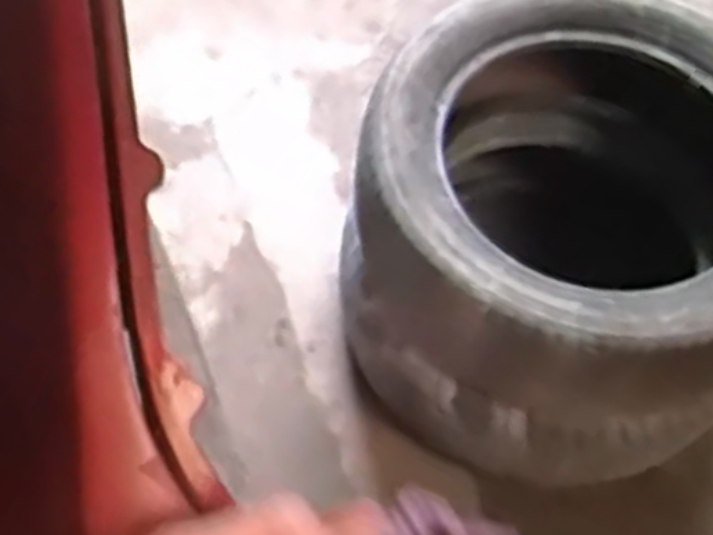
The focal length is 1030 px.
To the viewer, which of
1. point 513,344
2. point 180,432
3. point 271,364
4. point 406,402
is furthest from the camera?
point 271,364

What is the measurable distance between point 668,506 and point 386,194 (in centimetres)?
59.7

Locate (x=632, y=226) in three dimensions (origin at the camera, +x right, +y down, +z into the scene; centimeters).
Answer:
(38.2, -5.8, 143.6)

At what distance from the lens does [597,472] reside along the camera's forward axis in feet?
4.143

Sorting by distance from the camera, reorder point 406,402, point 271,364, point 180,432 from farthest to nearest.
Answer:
point 271,364
point 406,402
point 180,432

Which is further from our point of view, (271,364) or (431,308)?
(271,364)

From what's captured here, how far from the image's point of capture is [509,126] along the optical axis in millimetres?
1478

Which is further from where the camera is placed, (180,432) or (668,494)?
(668,494)

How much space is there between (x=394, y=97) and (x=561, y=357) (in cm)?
35.3

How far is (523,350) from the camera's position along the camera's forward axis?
1.084 m

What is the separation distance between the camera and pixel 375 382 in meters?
1.317

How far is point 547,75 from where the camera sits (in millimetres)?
1418

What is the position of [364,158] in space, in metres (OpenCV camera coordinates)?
(0.008, -0.119, 1.126)

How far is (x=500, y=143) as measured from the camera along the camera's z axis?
58.90 inches

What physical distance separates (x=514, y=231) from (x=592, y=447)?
38.7 centimetres

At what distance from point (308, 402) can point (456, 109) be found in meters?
0.482

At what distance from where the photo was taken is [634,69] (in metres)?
1.345

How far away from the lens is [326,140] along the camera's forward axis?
1595 mm

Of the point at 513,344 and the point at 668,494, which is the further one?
the point at 668,494

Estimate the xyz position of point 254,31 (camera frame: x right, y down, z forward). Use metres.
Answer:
(-0.172, -0.401, 1.748)

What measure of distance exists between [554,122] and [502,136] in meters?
0.083

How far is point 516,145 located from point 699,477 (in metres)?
0.518

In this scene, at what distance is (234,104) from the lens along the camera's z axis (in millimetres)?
1639
